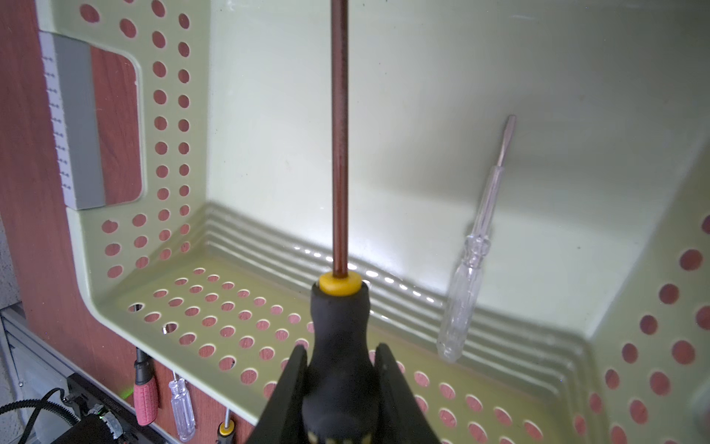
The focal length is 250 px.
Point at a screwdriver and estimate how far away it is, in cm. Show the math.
Location: (464, 287)
Edge pixels: (446, 361), (505, 126)
Span in the image = √((505 - 446)² + (361 - 126)²) = 242 px
True span ≈ 13.5 cm
Distance = focal length × true span / span in the image = 250 × 13.5 / 242 = 13.9 cm
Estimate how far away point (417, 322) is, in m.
0.165
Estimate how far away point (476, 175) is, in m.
0.133
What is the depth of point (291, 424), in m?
0.057
